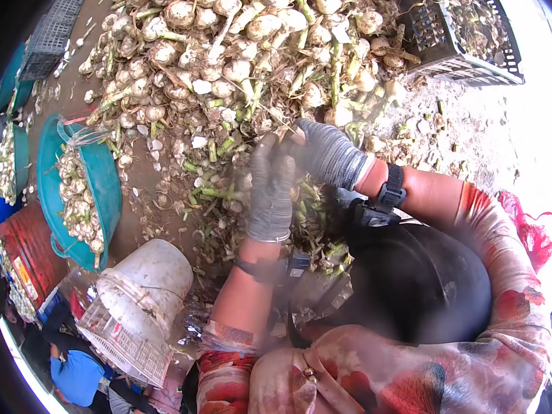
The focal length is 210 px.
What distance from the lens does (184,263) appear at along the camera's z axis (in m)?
0.62

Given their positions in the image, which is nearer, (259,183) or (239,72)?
(259,183)

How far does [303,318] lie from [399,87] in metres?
0.77

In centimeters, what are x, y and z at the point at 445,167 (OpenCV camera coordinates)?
(49.2, -12.1, 46.6)

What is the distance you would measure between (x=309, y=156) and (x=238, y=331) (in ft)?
0.88

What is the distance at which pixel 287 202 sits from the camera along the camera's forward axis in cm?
27.9

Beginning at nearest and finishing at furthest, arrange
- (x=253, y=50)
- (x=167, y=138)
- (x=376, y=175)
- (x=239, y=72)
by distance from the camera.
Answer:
(x=376, y=175)
(x=253, y=50)
(x=239, y=72)
(x=167, y=138)

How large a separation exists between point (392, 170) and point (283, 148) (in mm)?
159

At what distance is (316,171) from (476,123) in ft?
2.02

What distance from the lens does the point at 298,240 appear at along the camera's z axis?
1.794 feet

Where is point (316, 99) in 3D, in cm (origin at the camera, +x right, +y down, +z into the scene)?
(7.8, -22.0, 38.8)

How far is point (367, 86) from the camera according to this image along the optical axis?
0.38m

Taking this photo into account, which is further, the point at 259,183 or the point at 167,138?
the point at 167,138

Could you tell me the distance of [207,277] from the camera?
662mm

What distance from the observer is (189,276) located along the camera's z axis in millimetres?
623

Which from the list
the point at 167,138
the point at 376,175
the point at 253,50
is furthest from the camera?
the point at 167,138

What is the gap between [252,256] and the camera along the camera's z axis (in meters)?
0.29

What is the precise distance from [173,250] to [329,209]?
485 millimetres

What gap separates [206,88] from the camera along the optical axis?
1.182 ft

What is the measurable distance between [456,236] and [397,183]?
116 millimetres

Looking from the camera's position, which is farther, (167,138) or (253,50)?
(167,138)

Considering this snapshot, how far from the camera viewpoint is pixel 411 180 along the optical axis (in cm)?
23.2

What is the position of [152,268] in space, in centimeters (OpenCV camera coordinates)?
(-34.6, 16.5, 49.6)
